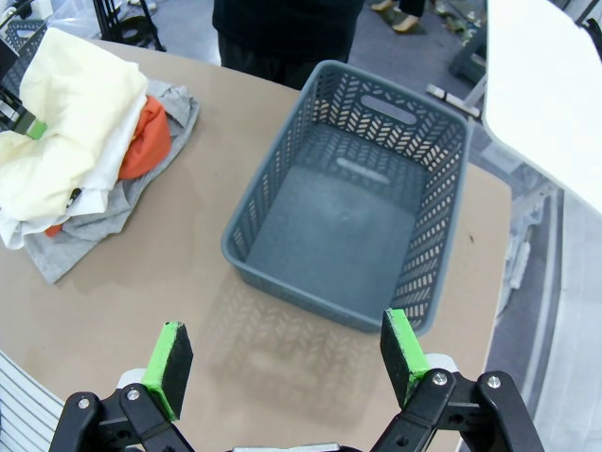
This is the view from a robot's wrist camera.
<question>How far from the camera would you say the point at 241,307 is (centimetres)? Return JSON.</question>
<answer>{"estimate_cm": 42}</answer>
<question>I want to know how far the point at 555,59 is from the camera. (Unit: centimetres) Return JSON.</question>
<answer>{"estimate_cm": 79}</answer>
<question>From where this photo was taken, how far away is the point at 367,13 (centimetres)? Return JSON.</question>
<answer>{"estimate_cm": 206}</answer>
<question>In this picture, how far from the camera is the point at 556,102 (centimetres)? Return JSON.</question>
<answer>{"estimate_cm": 69}</answer>
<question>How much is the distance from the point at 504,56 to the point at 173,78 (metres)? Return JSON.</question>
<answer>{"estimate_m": 0.81}</answer>
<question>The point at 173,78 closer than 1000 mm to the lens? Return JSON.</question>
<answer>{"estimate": true}</answer>
